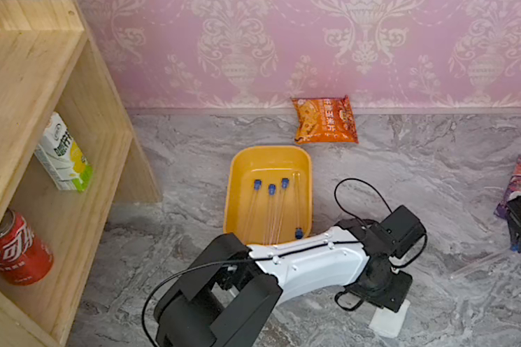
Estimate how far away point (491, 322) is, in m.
0.908
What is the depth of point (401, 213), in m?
0.770
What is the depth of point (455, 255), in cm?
99.3
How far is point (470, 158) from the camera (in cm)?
114.3
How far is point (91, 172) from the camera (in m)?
0.849
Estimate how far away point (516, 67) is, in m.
1.167
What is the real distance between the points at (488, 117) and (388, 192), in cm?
33.4
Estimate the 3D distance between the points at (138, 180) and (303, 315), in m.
0.415
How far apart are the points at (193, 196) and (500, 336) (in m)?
0.651
